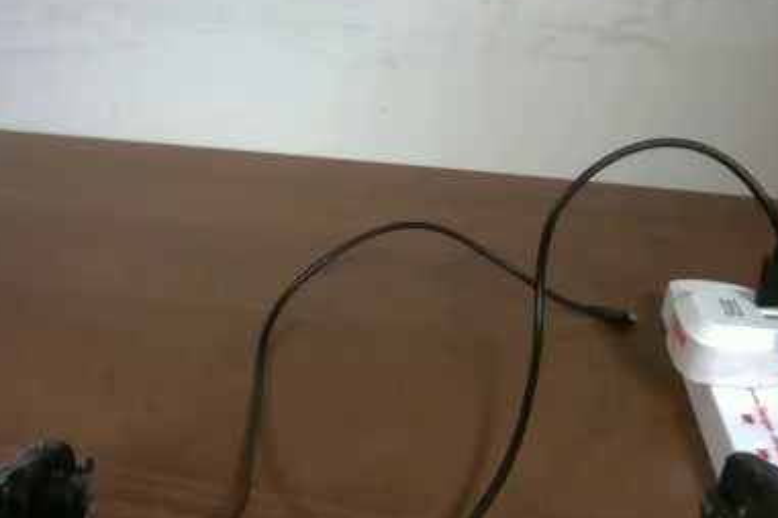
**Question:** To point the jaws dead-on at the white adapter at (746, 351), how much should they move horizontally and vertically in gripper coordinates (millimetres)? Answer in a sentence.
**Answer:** The alignment correction needed for the white adapter at (746, 351) in gripper coordinates is 170 mm right and 117 mm down.

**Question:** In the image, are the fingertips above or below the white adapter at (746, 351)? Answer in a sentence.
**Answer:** In the image, the fingertips are below the white adapter at (746, 351).

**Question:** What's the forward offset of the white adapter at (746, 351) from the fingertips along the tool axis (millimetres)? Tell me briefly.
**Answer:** About 206 mm along the axis.

